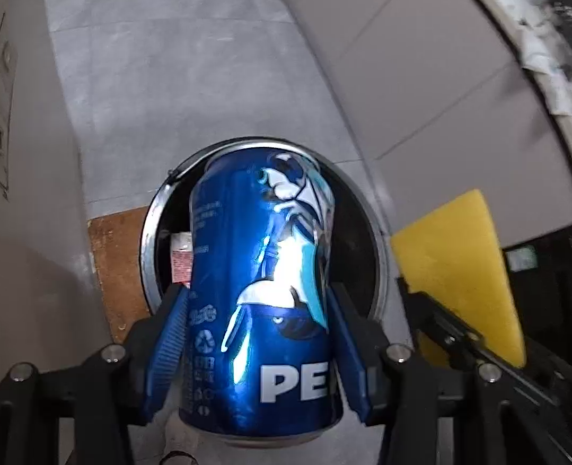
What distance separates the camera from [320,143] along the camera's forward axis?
1234mm

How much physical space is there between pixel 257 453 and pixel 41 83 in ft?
3.639

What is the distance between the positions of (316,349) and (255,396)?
0.024 metres

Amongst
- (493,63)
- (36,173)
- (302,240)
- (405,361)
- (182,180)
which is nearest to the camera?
(405,361)

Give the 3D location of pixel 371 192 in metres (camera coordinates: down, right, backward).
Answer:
(-0.156, 0.350, -1.275)

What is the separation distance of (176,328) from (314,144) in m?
1.192

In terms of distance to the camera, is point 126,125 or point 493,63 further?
point 126,125

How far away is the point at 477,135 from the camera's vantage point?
0.796 m

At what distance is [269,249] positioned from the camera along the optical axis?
0.331 feet

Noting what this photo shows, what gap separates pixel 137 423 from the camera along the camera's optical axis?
0.063 m

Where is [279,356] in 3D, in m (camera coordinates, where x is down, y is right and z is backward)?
(0.037, -0.001, -0.091)

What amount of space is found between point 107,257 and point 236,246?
414 mm

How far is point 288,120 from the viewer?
1.198 m

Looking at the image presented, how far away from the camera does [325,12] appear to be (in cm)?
115.9

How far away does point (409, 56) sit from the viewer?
90.4 cm

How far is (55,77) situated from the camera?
0.508 meters

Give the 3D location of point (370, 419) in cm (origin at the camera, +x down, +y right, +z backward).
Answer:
(4.6, 2.2, -6.8)

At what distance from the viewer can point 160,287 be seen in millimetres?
249

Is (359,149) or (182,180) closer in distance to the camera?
(182,180)

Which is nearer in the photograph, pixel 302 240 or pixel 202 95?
pixel 302 240

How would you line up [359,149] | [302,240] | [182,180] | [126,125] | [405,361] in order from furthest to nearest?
[359,149]
[126,125]
[182,180]
[302,240]
[405,361]

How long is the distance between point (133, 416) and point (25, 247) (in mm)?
321

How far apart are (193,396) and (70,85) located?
1200 mm
